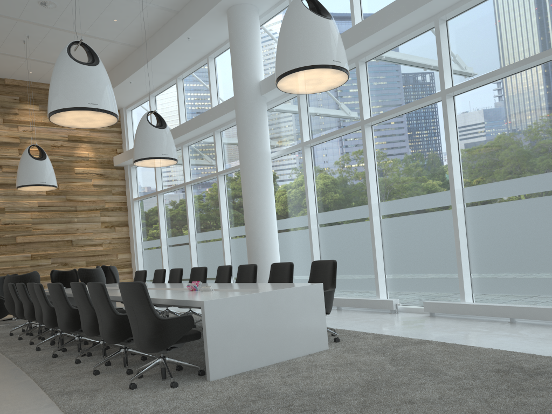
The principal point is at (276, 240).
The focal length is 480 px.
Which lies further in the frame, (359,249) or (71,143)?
(71,143)

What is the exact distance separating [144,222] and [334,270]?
10660mm

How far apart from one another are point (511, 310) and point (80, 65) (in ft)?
20.3

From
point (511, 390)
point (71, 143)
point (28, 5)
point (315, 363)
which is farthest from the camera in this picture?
point (71, 143)

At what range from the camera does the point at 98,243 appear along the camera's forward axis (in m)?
14.8

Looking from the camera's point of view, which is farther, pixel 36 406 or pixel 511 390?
pixel 36 406

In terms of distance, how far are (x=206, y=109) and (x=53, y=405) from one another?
9.57m

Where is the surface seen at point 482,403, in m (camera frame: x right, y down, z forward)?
(1.36, 1.08, 3.16)

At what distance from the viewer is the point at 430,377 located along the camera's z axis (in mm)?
3843

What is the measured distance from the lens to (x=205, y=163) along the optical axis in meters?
12.5

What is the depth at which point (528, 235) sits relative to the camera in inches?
238

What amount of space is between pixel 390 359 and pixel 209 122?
8.18 m

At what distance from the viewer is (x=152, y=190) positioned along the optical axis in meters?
14.7

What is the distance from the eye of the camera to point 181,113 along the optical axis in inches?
514

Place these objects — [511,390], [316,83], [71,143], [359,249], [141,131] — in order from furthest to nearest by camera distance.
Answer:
[71,143]
[141,131]
[359,249]
[316,83]
[511,390]

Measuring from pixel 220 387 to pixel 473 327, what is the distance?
338 centimetres

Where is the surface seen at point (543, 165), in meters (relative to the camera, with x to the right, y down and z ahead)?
(3.27, -0.92, 5.85)

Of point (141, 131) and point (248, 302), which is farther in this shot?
point (141, 131)

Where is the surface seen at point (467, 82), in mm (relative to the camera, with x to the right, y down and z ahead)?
(2582, -2128, 6441)

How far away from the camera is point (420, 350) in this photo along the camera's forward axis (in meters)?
4.84

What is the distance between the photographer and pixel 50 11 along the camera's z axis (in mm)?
10292

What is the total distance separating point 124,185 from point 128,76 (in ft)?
12.4

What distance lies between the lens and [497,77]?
20.3 feet
